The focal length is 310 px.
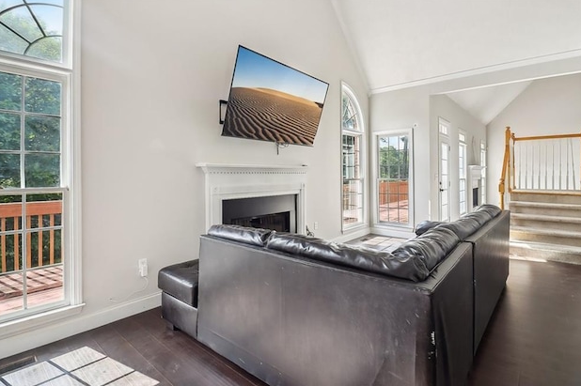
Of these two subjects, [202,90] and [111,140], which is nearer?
[111,140]

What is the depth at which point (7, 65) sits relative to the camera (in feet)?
6.73

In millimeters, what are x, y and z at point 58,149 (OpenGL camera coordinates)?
(-1694, 316, -2304)

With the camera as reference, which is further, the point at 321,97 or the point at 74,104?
the point at 321,97

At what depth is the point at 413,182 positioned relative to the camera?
18.4 feet

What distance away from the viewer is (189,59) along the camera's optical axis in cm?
305

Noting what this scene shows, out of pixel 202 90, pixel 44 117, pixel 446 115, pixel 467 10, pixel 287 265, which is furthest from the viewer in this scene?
pixel 446 115

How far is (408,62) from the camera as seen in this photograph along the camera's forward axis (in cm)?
530

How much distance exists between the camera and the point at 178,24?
9.66 ft

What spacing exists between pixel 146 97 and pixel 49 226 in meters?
1.27

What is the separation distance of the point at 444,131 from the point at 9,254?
21.5ft

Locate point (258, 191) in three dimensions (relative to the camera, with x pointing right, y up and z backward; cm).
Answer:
(-39, 2, -374)

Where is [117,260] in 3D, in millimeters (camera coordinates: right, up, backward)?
(-1416, -556, -2577)

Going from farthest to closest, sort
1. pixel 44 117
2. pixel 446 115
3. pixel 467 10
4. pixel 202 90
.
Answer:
pixel 446 115
pixel 467 10
pixel 202 90
pixel 44 117

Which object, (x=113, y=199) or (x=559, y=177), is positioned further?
(x=559, y=177)

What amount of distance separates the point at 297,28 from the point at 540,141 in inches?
263

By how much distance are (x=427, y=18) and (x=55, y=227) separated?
16.8 feet

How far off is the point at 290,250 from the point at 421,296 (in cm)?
68

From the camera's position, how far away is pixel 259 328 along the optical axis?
1.68 metres

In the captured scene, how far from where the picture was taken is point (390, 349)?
1.21 m

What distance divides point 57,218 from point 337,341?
2.20m

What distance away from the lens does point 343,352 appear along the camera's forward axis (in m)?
1.34

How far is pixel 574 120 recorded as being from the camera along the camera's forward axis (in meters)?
7.20
